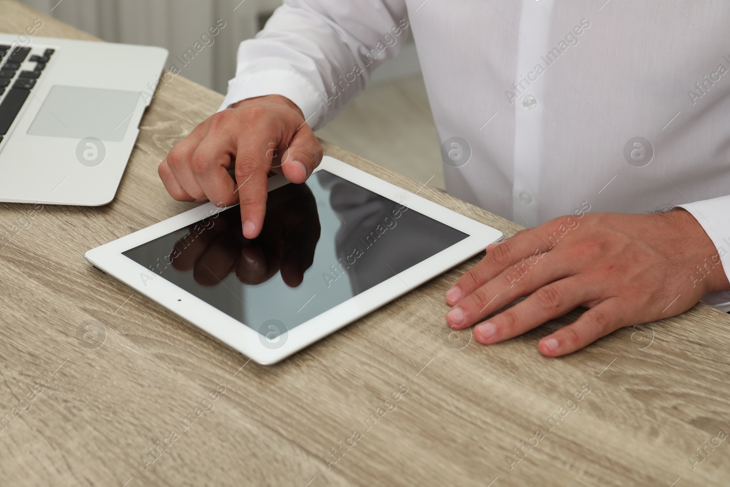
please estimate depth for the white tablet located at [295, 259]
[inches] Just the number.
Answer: 24.5
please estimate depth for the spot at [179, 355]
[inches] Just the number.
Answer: 21.8
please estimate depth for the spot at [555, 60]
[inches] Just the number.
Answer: 30.7
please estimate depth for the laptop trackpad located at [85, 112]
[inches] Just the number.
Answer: 30.9
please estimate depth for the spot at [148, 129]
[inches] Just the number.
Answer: 31.4
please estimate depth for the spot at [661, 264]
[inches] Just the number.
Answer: 24.2
